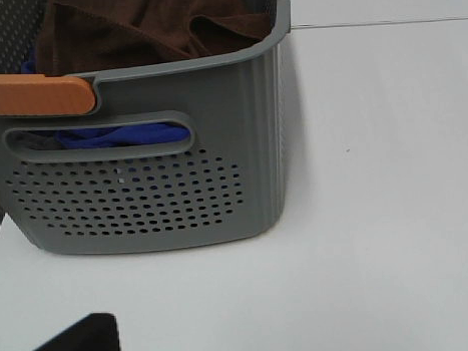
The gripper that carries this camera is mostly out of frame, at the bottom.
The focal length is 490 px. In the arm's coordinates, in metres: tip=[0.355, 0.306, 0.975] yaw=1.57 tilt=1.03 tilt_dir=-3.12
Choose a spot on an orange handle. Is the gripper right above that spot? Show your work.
Orange handle: pixel (35, 95)
Spot straight below the gripper: below the image
Gap right in the image ≈ -0.153 m
Gap up in the image ≈ 0.185 m
Image right, in the arm's axes = (cos(yaw), sin(yaw)) = (cos(1.57), sin(1.57)) = (0.001, 1.000)
Image up, in the arm's axes = (-sin(yaw), cos(yaw)) = (-1.000, 0.001)
Move = gap right × image right + gap up × image up = -0.153 × (0.001, 1.000) + 0.185 × (-1.000, 0.001) = (-0.185, -0.153) m
Goal = tip + move = (0.355, 0.306) + (-0.185, -0.153) = (0.170, 0.153) m
Distance to move = √((-0.185)² + (-0.153)²) = 0.240 m
Lined up (within 0.02 m)? 0.240 ≥ 0.02, so no
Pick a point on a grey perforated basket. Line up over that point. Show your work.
Grey perforated basket: pixel (181, 188)
Spot straight below the gripper: below the image
Gap right in the image ≈ -0.092 m
Gap up in the image ≈ 0.200 m
Image right, in the arm's axes = (cos(yaw), sin(yaw)) = (cos(1.57), sin(1.57)) = (0.001, 1.000)
Image up, in the arm's axes = (-sin(yaw), cos(yaw)) = (-1.000, 0.001)
Move = gap right × image right + gap up × image up = -0.092 × (0.001, 1.000) + 0.200 × (-1.000, 0.001) = (-0.200, -0.092) m
Goal = tip + move = (0.355, 0.306) + (-0.200, -0.092) = (0.155, 0.214) m
Distance to move = √((-0.200)² + (-0.092)²) = 0.220 m
Already lined up (within 0.02 m)? 0.220 ≥ 0.02, so no
